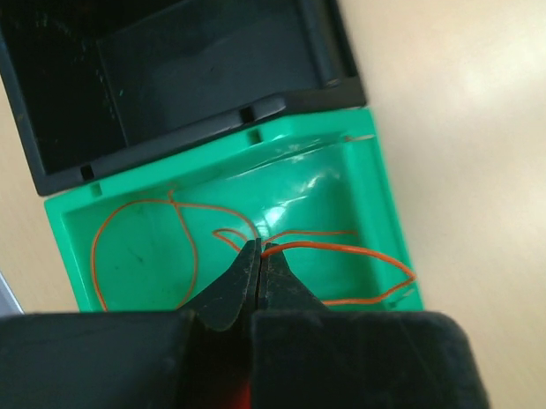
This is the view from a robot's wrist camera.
Quick sanity check: the spot at pixel [511, 351] more than 100 mm out from the camera? Answer yes or no. Yes.
Quick sanity check: the spot at pixel [108, 100] more than 430 mm out from the camera? Answer yes or no. No.
Quick sanity check: the spot at pixel [527, 381] more than 89 mm out from the camera? Answer yes or no. Yes.
Quick sanity check: the spot at pixel [436, 238] more than 100 mm out from the camera? Answer yes or no. Yes.
Quick sanity check: the spot at pixel [163, 11] more than 99 mm out from the camera? Answer yes or no. Yes.
Quick sanity check: the spot at pixel [128, 197] more than 90 mm out from the camera? Answer yes or no. Yes.
